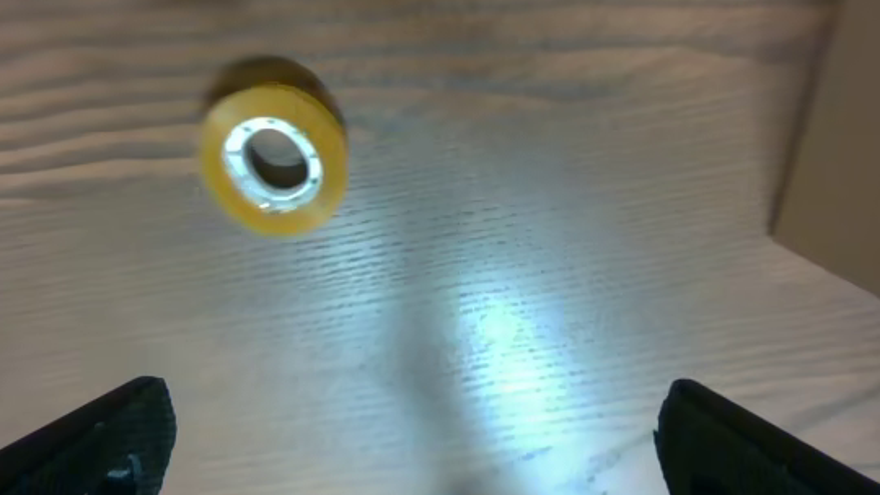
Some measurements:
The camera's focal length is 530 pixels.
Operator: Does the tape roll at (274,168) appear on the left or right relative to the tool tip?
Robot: Left.
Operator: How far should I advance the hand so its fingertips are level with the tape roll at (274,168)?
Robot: 12.9 cm.
